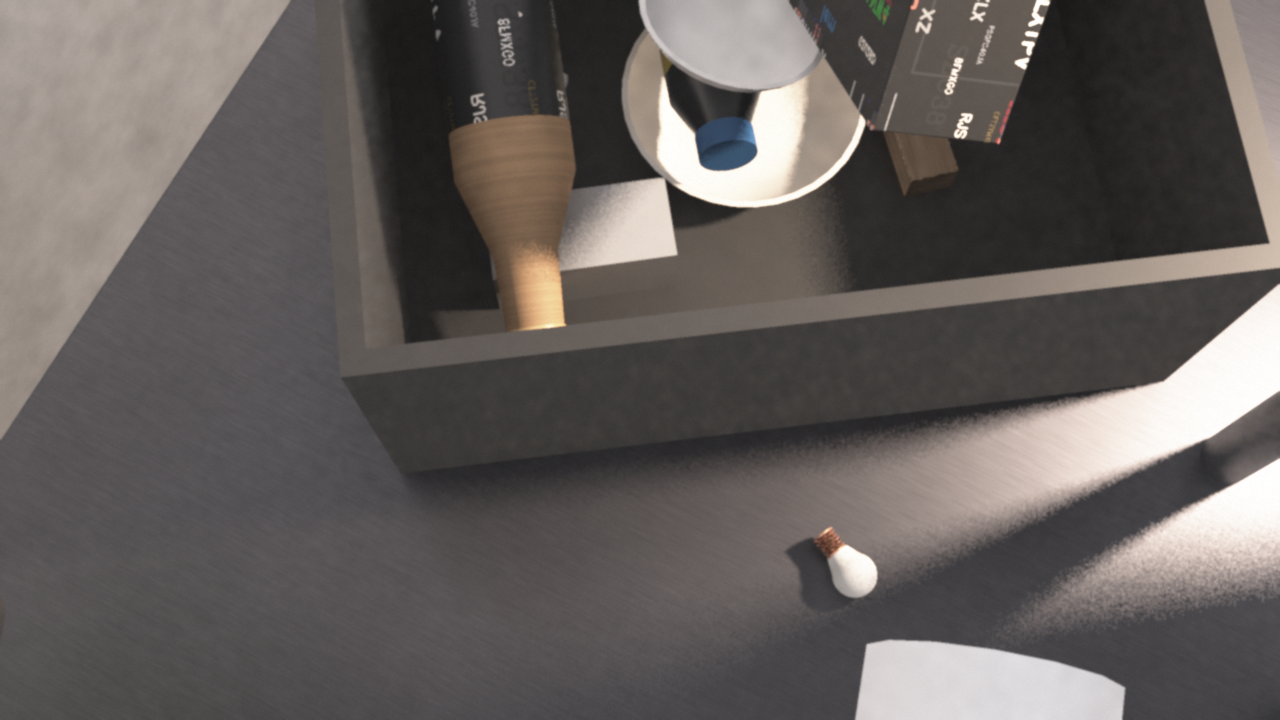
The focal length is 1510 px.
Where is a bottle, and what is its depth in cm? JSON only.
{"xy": [510, 143], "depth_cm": 71.6}
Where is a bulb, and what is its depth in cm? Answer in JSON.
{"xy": [847, 566], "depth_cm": 74.1}
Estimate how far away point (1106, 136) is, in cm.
80.3
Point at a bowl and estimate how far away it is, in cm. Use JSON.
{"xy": [733, 41], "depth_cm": 74.1}
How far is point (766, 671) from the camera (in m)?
0.746
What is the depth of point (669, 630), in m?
0.752
